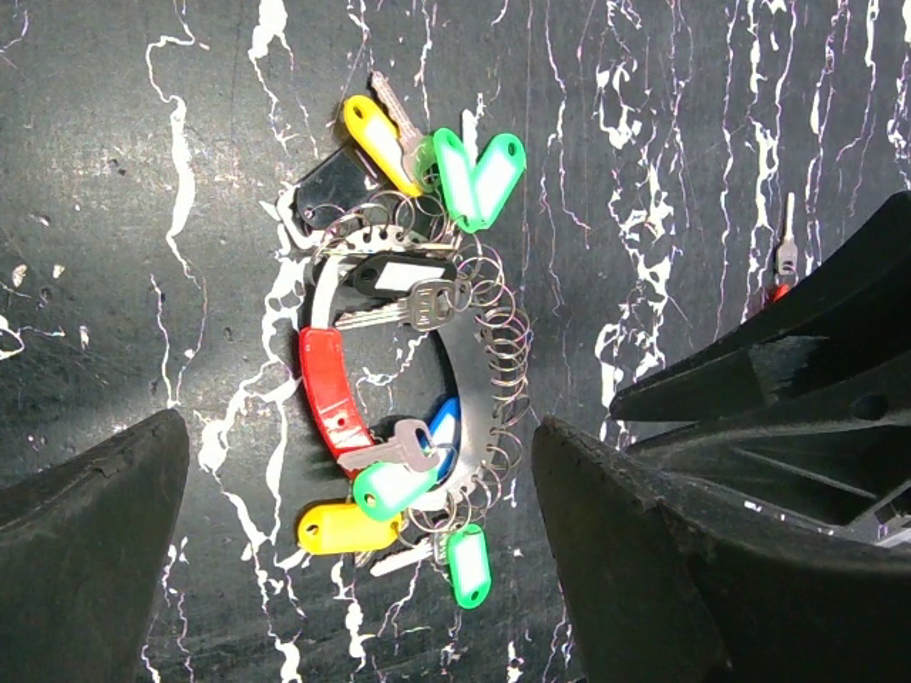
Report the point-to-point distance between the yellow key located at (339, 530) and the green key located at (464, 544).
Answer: Looks like 7.2 cm.
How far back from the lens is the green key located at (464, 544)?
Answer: Somewhere near 30.1 cm.
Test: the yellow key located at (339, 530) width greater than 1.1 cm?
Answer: Yes.
